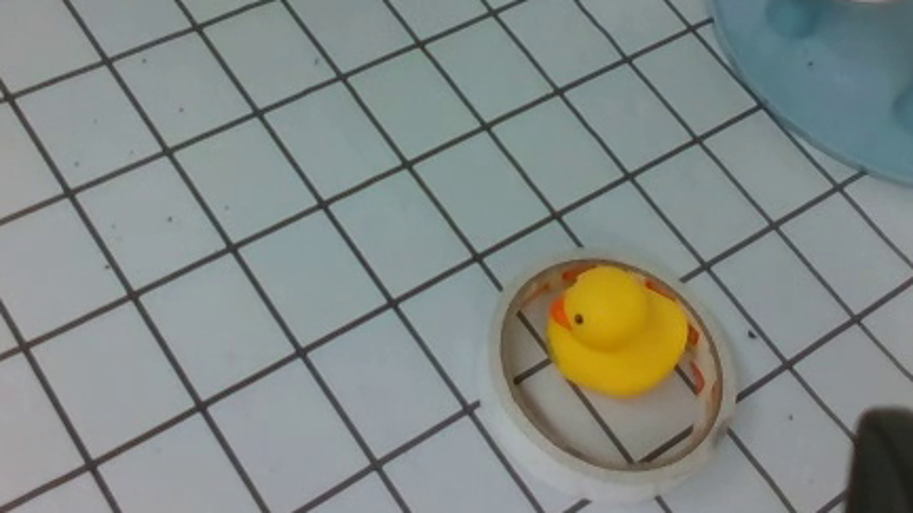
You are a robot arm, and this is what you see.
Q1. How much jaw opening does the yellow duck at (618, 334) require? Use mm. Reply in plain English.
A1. For the yellow duck at (618, 334), the width is 50 mm.

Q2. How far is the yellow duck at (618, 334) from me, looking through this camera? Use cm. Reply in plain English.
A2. The range from the camera to the yellow duck at (618, 334) is 44.3 cm.

